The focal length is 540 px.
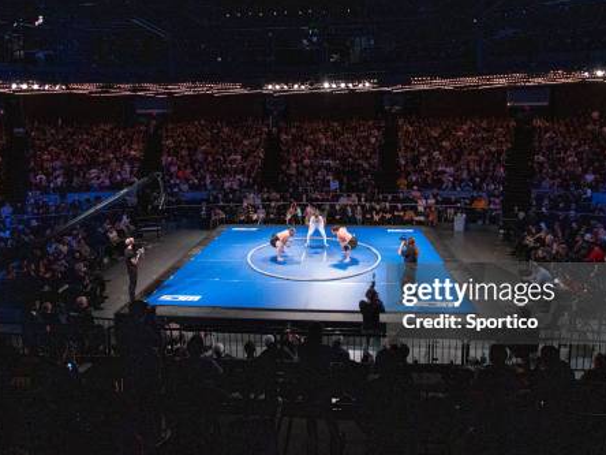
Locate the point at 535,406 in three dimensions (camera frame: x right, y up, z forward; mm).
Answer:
(2436, -1871, 5626)

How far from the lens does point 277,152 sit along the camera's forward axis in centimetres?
2866

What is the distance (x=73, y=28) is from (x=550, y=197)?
2118 centimetres

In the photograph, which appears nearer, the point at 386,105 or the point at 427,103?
the point at 386,105

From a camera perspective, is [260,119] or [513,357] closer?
[513,357]

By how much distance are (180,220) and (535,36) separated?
1828 cm

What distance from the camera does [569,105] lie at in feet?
95.5

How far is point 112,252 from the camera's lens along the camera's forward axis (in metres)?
17.4

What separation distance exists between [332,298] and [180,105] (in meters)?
23.6

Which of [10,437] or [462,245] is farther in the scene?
[462,245]

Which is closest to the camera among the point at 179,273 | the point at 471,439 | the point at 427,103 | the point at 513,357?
the point at 471,439

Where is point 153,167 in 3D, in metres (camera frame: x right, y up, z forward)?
(-7.27, 2.92, 26.42)

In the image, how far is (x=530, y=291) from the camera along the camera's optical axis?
1163 cm

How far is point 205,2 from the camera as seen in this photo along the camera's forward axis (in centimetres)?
2136

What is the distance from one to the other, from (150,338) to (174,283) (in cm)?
878

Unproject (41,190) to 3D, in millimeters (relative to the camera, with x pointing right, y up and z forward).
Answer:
(-11103, 1566, 23155)

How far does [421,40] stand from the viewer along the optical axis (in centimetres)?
2609

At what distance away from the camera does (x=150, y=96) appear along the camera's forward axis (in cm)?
2584

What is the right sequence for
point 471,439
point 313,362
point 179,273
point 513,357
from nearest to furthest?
point 471,439 < point 313,362 < point 513,357 < point 179,273

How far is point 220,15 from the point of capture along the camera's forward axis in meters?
23.8

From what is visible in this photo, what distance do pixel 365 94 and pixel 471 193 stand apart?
38.8ft

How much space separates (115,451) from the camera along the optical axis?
5250 mm

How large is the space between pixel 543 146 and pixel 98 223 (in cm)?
2007
